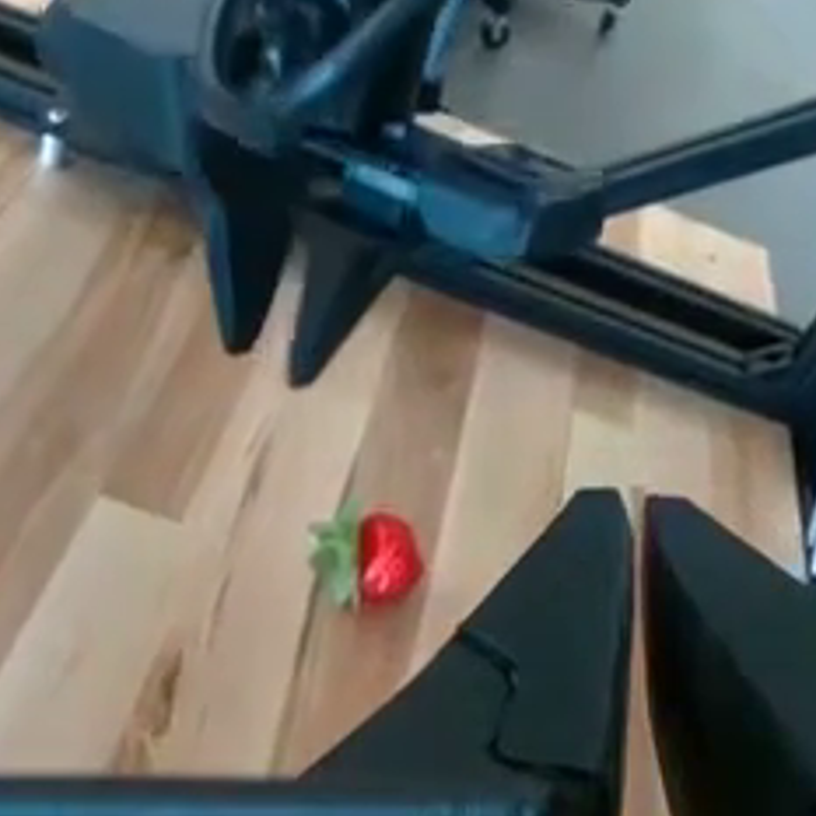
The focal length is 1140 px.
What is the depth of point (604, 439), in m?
0.57
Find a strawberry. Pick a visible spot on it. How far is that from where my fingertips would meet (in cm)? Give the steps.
Where the fingertips would meet: pixel (629, 560), depth: about 11.0 cm
Strawberry: pixel (365, 558), depth: about 43.9 cm
Ahead = object depth - fingertip depth = 43.9 - 11.0 = 32.9 cm
Right of the fingertips: about -7.2 cm
Down from the fingertips: about 5.7 cm
Straight-line distance = sqrt(ahead^2 + right^2 + down^2) = sqrt(32.9^2 + (-7.2)^2 + 5.7^2) = 34.2 cm
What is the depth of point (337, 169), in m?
0.32
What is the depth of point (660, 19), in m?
3.33
